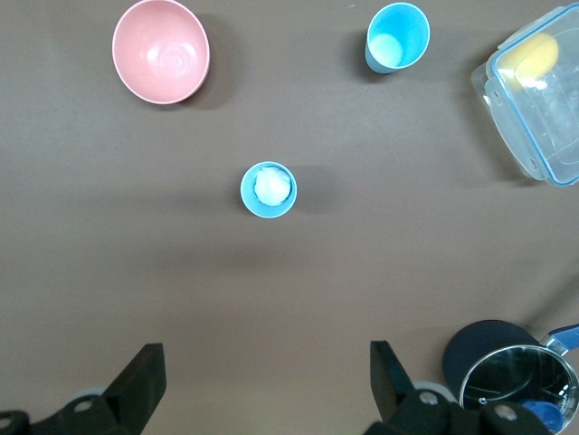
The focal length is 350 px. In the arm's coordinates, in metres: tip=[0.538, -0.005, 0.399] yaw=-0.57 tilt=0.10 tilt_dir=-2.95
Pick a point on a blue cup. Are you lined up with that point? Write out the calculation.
Blue cup: at (268, 212)
Where the gripper would land: (300, 210)
Error right in the picture ≈ -0.049 m
Error up in the picture ≈ 0.001 m
Picture right, in the arm's axes = (cos(yaw), sin(yaw)) = (cos(-0.57), sin(-0.57)) = (0.842, -0.540)
Picture up, in the arm's axes = (-sin(yaw), cos(yaw)) = (0.540, 0.842)
Move = error right × picture right + error up × picture up = -0.049 × (0.842, -0.540) + 0.001 × (0.540, 0.842) = (-0.041, 0.027) m
New position = tip + move = (0.538, -0.005) + (-0.041, 0.027) = (0.497, 0.022) m
Length of the move = √((-0.041)² + 0.027²) = 0.049 m
Lined up (within 0.02 m)? 0.049 ≥ 0.02, so no
